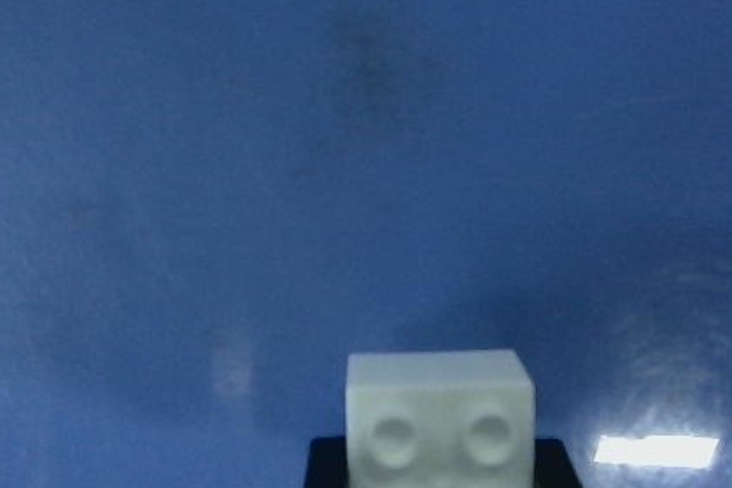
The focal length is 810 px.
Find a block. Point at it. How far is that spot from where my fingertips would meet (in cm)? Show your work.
Where the fingertips would meet: at (444, 481), depth ≈ 16.0 cm
Block: at (440, 424), depth ≈ 14.2 cm
Ahead = object depth - fingertip depth = 14.2 - 16.0 = -1.8 cm
Right of the fingertips ≈ -0.2 cm
Down from the fingertips ≈ -1.6 cm
Total distance = √(ahead² + right² + down²) = √((-1.8)² + (-0.2)² + (-1.6)²) = 2.4 cm
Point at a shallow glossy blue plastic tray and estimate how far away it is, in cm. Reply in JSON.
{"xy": [230, 81], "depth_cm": 16.1}
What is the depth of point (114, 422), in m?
0.17
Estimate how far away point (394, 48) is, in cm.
16.1
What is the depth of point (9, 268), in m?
0.16
